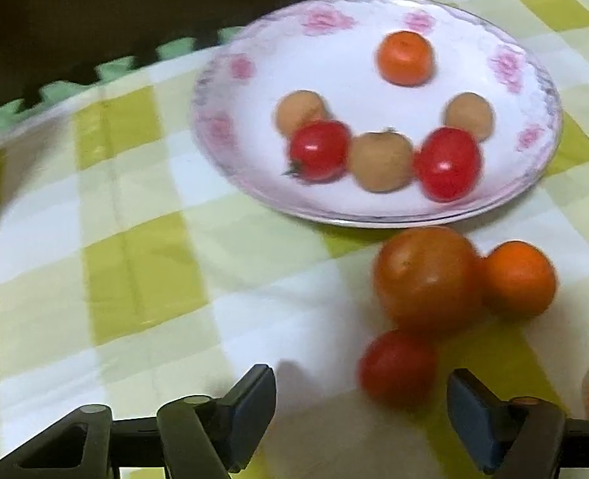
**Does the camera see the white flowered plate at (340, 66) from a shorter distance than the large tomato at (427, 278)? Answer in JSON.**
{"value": false}

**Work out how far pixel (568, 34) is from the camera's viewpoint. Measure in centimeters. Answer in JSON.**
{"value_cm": 29.3}

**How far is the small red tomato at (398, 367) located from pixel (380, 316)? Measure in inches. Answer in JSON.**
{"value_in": 1.4}

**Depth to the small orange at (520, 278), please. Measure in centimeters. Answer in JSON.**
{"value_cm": 16.5}

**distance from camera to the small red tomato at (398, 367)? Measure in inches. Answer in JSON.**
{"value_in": 6.2}

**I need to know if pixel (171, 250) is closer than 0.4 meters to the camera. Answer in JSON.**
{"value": true}

